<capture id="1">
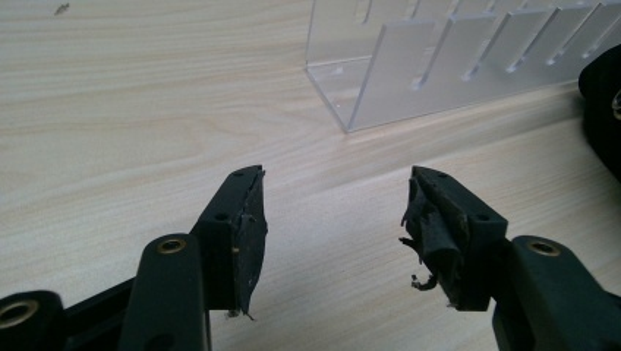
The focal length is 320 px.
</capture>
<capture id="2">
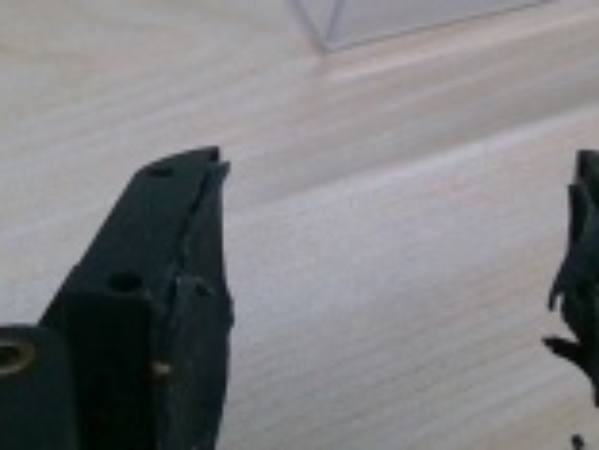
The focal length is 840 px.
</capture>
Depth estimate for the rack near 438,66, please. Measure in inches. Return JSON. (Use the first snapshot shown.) {"estimate_in": 6.8}
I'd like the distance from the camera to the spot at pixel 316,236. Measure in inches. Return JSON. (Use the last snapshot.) {"estimate_in": 6.6}
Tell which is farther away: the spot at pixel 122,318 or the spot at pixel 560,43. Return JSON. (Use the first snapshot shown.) {"estimate": "spot at pixel 560,43"}
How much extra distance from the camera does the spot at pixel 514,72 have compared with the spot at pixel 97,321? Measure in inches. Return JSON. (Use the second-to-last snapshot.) {"estimate_in": 5.9}
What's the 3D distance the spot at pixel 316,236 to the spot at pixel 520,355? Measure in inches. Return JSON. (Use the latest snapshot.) {"estimate_in": 1.8}
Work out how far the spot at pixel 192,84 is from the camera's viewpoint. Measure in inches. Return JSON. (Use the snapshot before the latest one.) {"estimate_in": 7.9}
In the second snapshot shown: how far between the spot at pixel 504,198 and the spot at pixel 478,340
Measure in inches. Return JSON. {"estimate_in": 1.4}
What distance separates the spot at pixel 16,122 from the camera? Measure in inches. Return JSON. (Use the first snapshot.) {"estimate_in": 6.5}
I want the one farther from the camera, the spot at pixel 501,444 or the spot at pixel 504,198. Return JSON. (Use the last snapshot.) {"estimate": "spot at pixel 504,198"}
